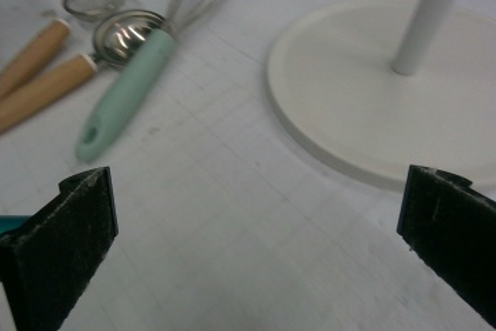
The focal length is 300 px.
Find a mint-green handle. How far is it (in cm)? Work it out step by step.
Pixel: (120, 102)
Endpoints: (110, 87), (138, 107)
Span in pixels = sqrt((138 - 110)**2 + (107 - 87)**2) = 34 px
Actual span ~ 2.5 cm
Depth = focal length * actual span / span in pixels = 300 * 2.5 / 34 = 22.1 cm
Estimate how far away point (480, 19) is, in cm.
24.9
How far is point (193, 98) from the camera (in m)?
0.24
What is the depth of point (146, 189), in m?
0.20
